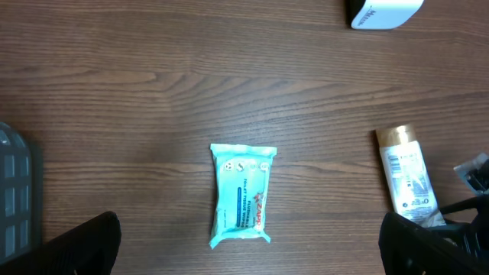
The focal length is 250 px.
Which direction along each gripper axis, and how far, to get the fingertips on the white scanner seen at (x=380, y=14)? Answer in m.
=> right 0.196; up 0.076; forward 0.329
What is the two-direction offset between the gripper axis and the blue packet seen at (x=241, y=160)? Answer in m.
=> left 0.005; down 0.094
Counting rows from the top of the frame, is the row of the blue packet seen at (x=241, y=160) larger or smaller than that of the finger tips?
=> Smaller
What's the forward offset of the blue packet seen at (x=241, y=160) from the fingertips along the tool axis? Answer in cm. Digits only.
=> 20.4
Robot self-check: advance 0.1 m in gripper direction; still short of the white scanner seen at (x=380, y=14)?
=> Yep
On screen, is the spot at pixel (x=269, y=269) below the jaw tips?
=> Yep
